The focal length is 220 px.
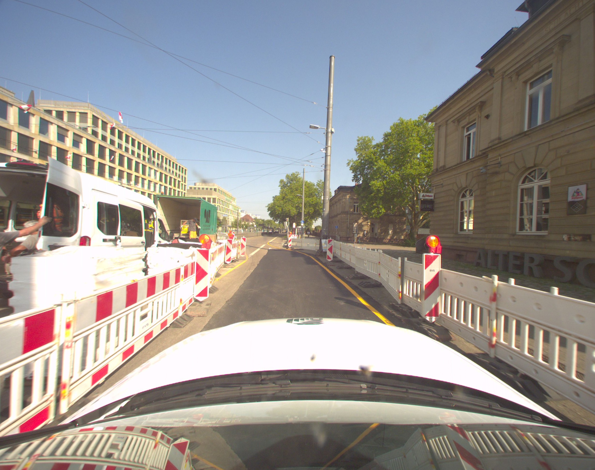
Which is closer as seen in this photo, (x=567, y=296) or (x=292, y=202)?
(x=567, y=296)

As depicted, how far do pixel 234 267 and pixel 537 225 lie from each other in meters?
13.0

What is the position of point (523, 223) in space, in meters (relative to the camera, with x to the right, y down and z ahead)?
(9.87, -0.44, 9.89)

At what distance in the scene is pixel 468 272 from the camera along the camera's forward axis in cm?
967

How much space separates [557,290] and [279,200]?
54622 mm

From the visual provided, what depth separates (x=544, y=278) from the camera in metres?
8.48

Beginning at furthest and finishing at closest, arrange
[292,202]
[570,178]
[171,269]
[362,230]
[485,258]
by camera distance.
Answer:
[292,202] → [362,230] → [485,258] → [570,178] → [171,269]

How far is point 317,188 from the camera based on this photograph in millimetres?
62410

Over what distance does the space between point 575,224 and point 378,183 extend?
25819mm

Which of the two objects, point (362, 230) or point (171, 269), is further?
point (362, 230)

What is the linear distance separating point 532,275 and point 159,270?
12.5m

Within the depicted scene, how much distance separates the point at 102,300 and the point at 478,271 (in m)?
12.5

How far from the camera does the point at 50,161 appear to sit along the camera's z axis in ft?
11.7

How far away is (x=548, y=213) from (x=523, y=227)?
6.17 ft

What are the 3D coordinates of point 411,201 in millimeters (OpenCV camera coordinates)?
(19902, -5734, 40291)

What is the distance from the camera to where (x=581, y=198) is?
753cm

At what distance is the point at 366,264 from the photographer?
7862mm

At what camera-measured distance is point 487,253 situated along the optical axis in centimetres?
1071

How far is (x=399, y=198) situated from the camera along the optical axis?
3247 centimetres

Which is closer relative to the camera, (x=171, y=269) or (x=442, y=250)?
(x=171, y=269)

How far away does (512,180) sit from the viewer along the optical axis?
9.96 metres

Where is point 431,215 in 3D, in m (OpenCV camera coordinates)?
(9.53, -1.30, 16.39)

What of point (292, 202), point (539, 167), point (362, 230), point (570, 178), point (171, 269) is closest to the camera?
point (171, 269)
